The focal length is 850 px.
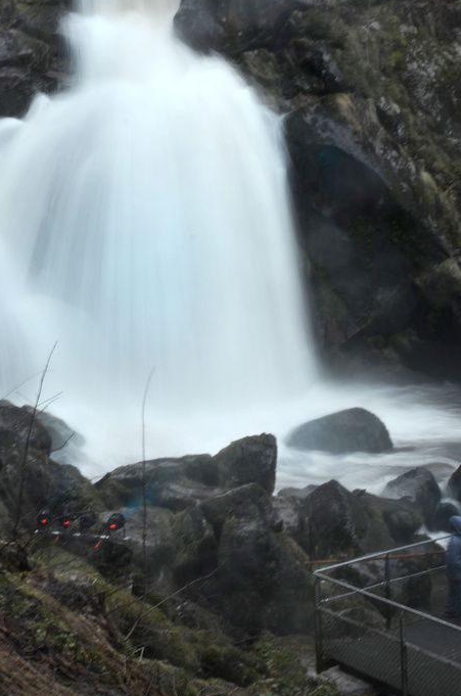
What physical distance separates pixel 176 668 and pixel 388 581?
9.68 ft

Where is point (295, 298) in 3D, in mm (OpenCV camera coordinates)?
(1340, -1017, 17602)

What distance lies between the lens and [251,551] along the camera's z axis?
7.75m

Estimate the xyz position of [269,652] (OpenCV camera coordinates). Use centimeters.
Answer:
(30, 243, 701)

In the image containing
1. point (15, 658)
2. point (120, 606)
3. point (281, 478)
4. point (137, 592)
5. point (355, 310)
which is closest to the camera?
point (15, 658)

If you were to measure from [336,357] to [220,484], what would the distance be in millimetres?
8135

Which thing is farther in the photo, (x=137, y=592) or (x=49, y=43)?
(x=49, y=43)

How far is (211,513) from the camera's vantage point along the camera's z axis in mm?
8585

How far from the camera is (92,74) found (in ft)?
62.8

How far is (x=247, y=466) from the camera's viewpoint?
10.4 meters

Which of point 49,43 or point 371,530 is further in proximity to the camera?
point 49,43

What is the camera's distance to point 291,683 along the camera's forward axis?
21.5ft

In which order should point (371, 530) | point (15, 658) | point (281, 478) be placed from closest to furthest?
point (15, 658)
point (371, 530)
point (281, 478)

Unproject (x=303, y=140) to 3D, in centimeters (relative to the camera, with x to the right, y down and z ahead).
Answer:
(151, -433, 1768)

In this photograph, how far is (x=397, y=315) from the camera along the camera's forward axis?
59.3 feet

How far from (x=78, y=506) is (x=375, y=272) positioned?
11.0 metres

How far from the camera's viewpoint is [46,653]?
169 inches

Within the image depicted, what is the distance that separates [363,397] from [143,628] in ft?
39.6

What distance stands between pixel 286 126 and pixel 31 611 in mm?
14903

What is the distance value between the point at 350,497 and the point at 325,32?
530 inches

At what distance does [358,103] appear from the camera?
17.8m

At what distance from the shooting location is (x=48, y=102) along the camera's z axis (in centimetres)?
1774

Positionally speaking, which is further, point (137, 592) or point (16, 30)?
point (16, 30)
